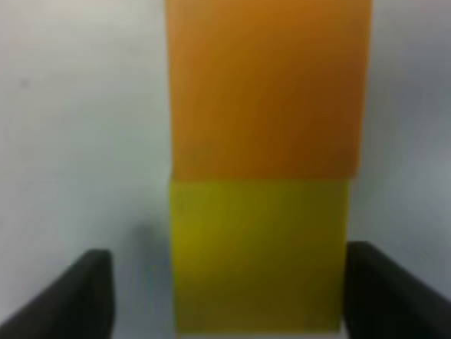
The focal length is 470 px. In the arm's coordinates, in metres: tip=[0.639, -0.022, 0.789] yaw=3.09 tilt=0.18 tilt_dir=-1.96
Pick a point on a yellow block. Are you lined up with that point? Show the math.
Yellow block: at (226, 250)
Going straight down, the gripper lands at: (216, 271)
Offset right in the picture: about 0.002 m
Offset up in the picture: about 0.009 m
Picture right, in the arm's axes = (cos(yaw), sin(yaw)) = (cos(3.09), sin(3.09)) = (-0.999, 0.052)
Picture up, in the arm's axes = (-sin(yaw), cos(yaw)) = (-0.052, -0.999)
Move = offset right * picture right + offset up * picture up = 0.002 * (-0.999, 0.052) + 0.009 * (-0.052, -0.999) = (-0.002, -0.009) m
Target = tip + move = (0.639, -0.022) + (-0.002, -0.009) = (0.637, -0.031) m
Length of the move = sqrt((-0.002)^2 + (-0.009)^2) = 0.009 m
Lined up (within 0.02 m)? 0.009 < 0.02, so yes
